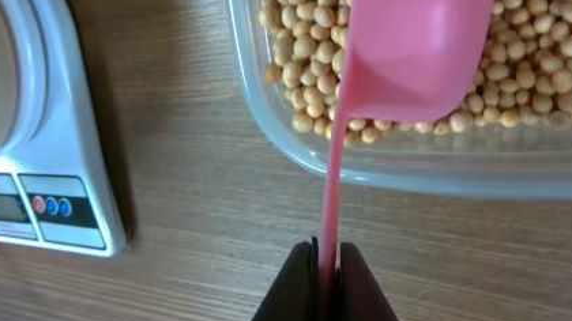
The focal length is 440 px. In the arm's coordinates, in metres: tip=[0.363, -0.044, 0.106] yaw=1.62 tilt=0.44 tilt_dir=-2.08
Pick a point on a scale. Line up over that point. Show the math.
Scale: at (38, 192)
Where the gripper would land: (383, 186)
Gap right in the picture ≈ -0.257 m
Gap up in the picture ≈ -0.067 m
Picture right, in the arm's axes = (cos(yaw), sin(yaw)) = (cos(1.62), sin(1.62)) = (-0.049, 0.999)
Picture up, in the arm's axes = (-sin(yaw), cos(yaw)) = (-0.999, -0.049)
Move = gap right × picture right + gap up × picture up = -0.257 × (-0.049, 0.999) + (-0.067) × (-0.999, -0.049) = (0.080, -0.253) m
Target = tip + move = (0.363, -0.044) + (0.080, -0.253) = (0.443, -0.297) m
Length of the move = √(0.080² + (-0.253)²) = 0.265 m
Lined up before the move (within 0.02 m)? 0.265 ≥ 0.02, so no
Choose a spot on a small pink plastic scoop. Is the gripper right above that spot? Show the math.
Small pink plastic scoop: at (422, 2)
Where the gripper would land: (383, 186)
Gap right in the picture ≈ 0.013 m
Gap up in the picture ≈ 0.056 m
Picture right, in the arm's axes = (cos(yaw), sin(yaw)) = (cos(1.62), sin(1.62)) = (-0.049, 0.999)
Picture up, in the arm's axes = (-sin(yaw), cos(yaw)) = (-0.999, -0.049)
Move = gap right × picture right + gap up × picture up = 0.013 × (-0.049, 0.999) + 0.056 × (-0.999, -0.049) = (-0.057, 0.010) m
Target = tip + move = (0.363, -0.044) + (-0.057, 0.010) = (0.306, -0.034) m
Length of the move = √((-0.057)² + 0.010²) = 0.058 m
Lined up (within 0.02 m)? 0.058 ≥ 0.02, so no
